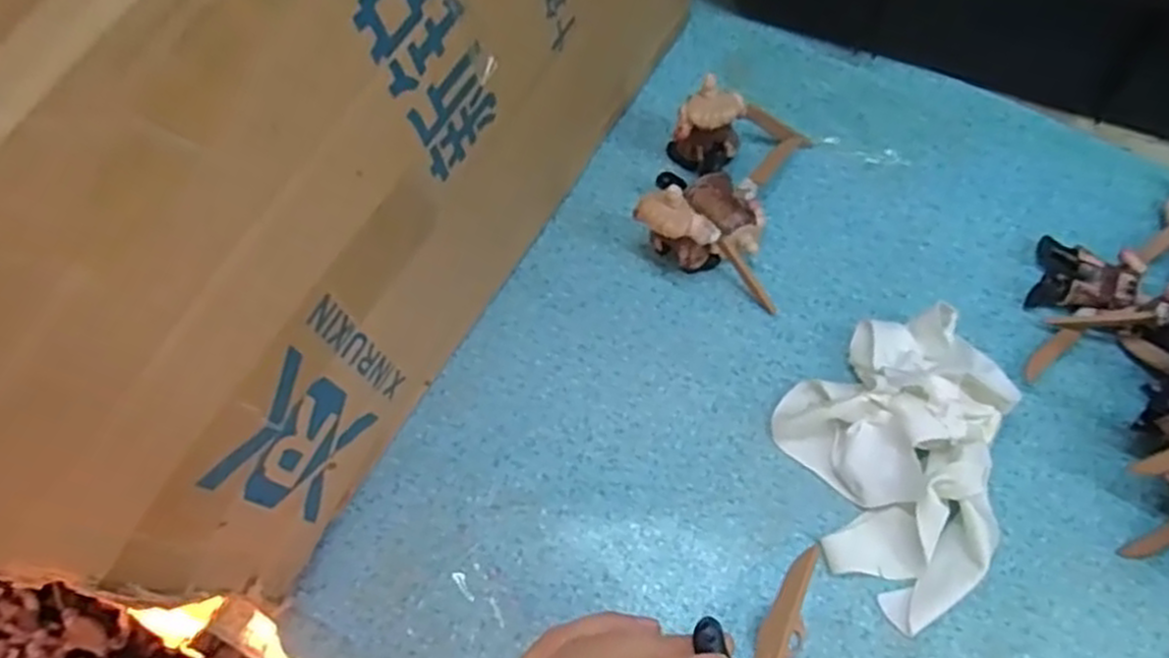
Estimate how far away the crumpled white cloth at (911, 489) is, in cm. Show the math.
Edges: (803, 380), (970, 593)
Real span ≈ 11.8 cm
Span in the image = sqrt((970 - 803)^2 + (593 - 380)^2) = 271 px
Focal length ≈ 760 px
Depth = focal length * real span / span in the image = 760 * 11.8 / 271 = 33.1 cm
